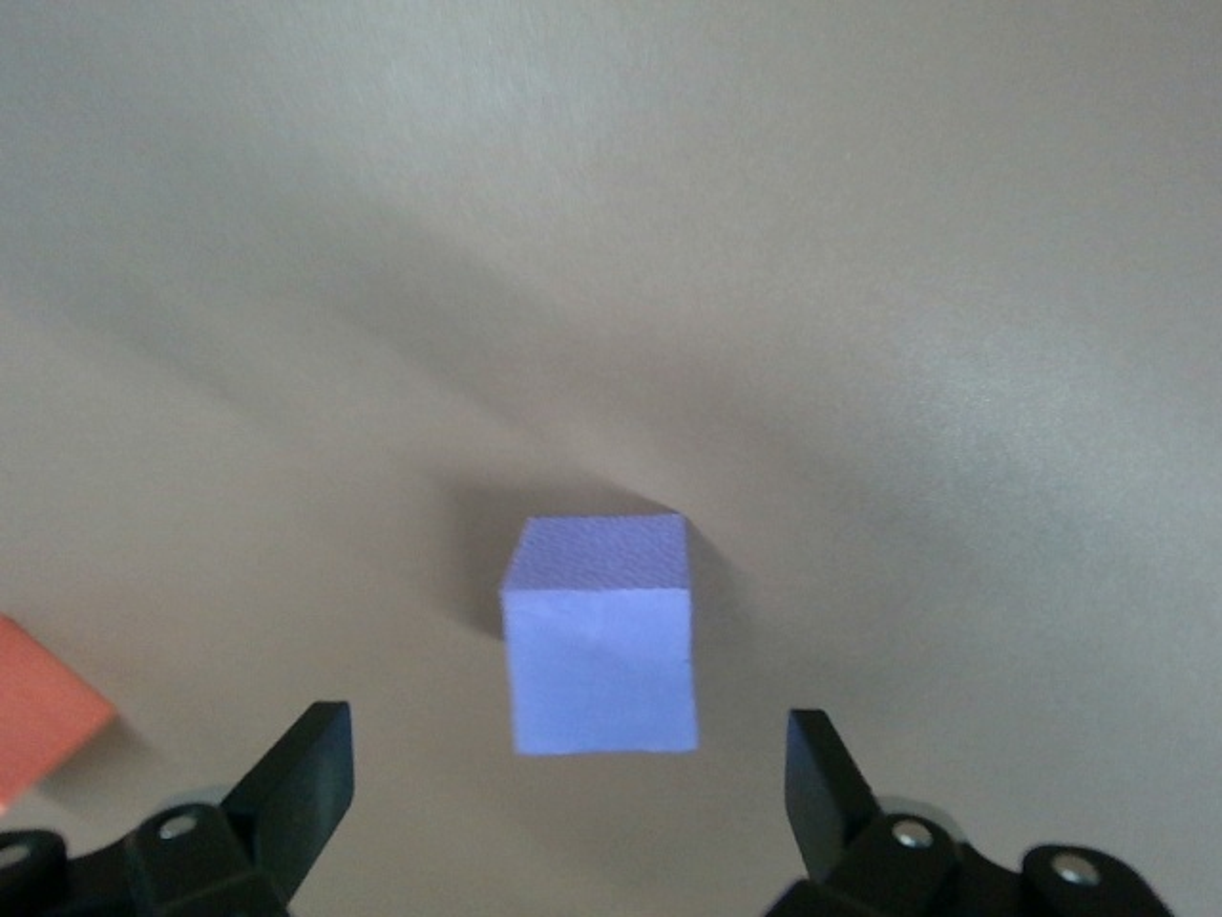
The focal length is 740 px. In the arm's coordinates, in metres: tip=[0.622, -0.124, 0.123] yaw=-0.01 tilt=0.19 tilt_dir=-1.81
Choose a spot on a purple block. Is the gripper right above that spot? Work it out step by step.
Purple block: at (596, 640)
Where the gripper would land: (592, 606)
Error right in the picture ≈ 0.001 m
Error up in the picture ≈ -0.012 m
Picture right, in the arm's axes = (cos(yaw), sin(yaw)) = (cos(-0.01), sin(-0.01)) = (1.000, -0.010)
Picture up, in the arm's axes = (-sin(yaw), cos(yaw)) = (0.010, 1.000)
Move = error right × picture right + error up × picture up = 0.001 × (1.000, -0.010) + (-0.012) × (0.010, 1.000) = (0.001, -0.012) m
Target = tip + move = (0.622, -0.124) + (0.001, -0.012) = (0.623, -0.136) m
Length of the move = √(0.001² + (-0.012)²) = 0.012 m
Lined up (within 0.02 m)? 0.012 < 0.02, so yes
